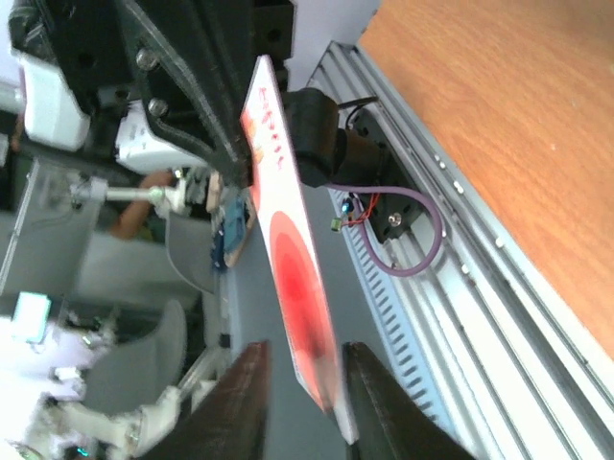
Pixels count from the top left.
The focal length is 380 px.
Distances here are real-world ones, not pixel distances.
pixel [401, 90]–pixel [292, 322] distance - 421 mm
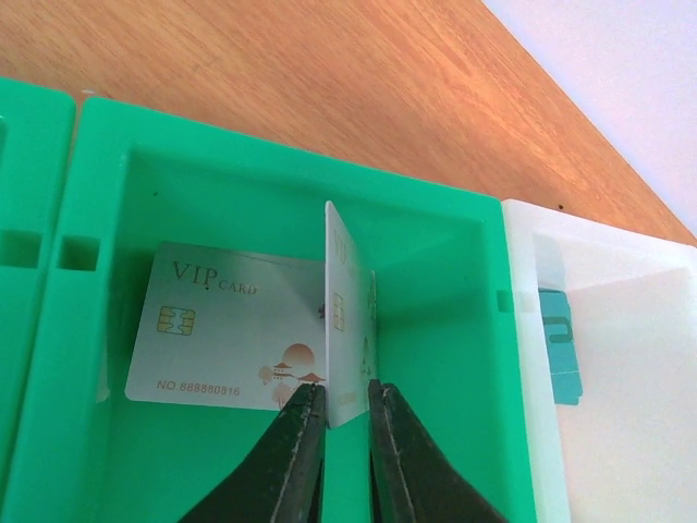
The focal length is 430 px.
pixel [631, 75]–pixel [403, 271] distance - 251 mm
